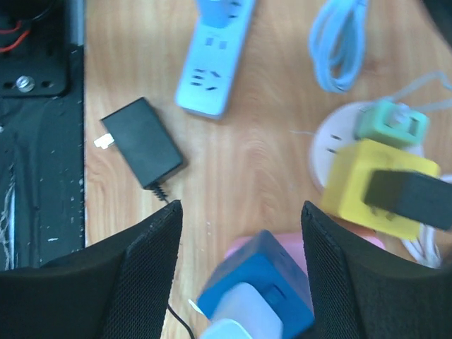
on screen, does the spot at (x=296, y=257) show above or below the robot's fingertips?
below
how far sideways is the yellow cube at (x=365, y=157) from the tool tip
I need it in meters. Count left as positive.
-0.084
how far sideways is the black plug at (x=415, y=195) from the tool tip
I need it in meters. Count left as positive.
-0.092
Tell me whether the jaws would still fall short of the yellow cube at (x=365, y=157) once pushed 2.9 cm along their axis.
yes
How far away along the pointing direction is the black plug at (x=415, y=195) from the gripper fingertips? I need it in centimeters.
1.2
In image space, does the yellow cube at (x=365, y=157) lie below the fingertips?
no
